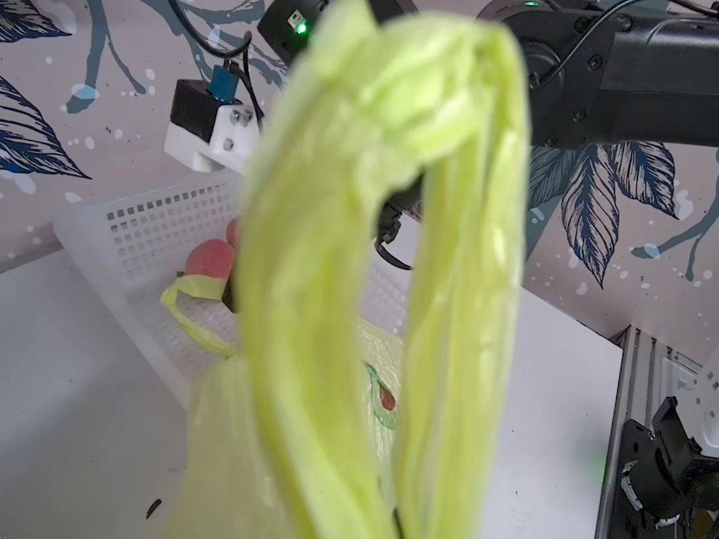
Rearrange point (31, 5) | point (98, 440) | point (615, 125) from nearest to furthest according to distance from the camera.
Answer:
point (615, 125) < point (98, 440) < point (31, 5)

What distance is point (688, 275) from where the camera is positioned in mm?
593

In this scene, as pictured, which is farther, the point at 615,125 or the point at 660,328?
the point at 660,328

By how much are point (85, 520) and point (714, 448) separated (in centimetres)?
54.9

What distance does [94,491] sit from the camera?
1.209ft

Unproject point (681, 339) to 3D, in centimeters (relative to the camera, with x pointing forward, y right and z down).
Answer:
(63.8, 57.3, 11.6)

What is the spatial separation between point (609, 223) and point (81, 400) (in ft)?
2.463

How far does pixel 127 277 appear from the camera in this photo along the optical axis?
517 mm

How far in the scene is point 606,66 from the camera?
191mm

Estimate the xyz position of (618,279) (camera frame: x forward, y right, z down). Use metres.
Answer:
(0.664, 0.466, 0.016)

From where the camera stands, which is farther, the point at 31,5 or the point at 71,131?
the point at 71,131

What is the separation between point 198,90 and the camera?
0.919ft

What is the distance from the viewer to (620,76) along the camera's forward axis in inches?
7.52

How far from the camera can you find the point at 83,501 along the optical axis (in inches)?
14.28

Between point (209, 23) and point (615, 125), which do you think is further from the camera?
point (209, 23)

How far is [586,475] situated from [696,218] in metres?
0.407

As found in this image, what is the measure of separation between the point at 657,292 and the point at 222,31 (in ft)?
2.685

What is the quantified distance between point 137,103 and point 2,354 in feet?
1.137

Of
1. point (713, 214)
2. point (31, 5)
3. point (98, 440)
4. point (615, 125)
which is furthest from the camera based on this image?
point (713, 214)

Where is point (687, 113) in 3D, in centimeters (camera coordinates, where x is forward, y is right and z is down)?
(19.1, 17.1, -7.6)

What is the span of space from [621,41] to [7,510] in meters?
0.523

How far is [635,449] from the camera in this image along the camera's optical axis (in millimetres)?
483

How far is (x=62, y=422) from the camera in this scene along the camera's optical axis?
0.407 m
